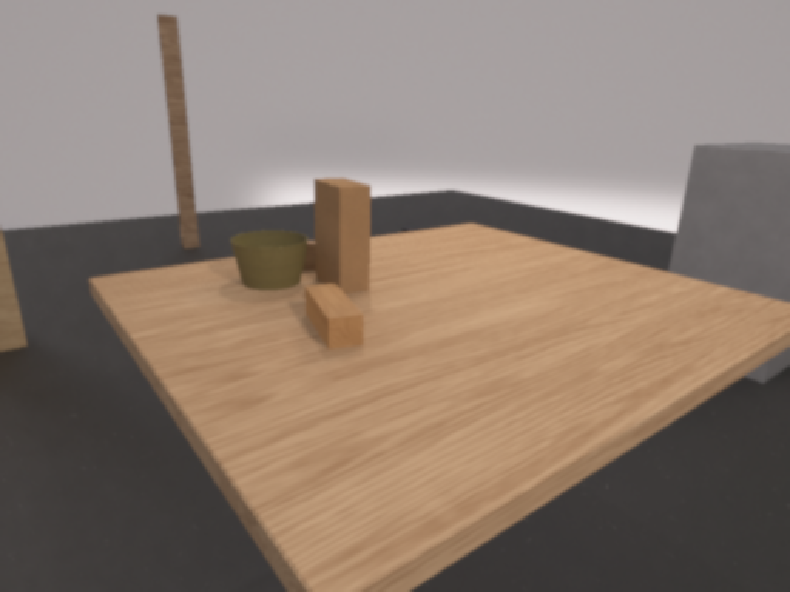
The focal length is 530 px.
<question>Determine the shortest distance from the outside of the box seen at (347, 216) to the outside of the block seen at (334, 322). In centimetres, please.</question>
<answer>6 centimetres</answer>
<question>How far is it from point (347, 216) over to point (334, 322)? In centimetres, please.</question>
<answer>22 centimetres</answer>
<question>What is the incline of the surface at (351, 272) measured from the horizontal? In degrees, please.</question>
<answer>90°</answer>
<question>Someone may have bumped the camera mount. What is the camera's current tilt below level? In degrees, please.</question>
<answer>19°</answer>
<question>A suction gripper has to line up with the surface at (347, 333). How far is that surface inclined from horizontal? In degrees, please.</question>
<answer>90°</answer>
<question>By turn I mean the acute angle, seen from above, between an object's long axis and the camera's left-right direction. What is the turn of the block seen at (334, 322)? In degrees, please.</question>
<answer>68°</answer>
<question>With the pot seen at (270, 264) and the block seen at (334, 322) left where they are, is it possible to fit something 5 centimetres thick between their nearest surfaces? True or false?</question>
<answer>true</answer>
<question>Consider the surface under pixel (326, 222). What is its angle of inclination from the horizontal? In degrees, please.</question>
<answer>90°</answer>
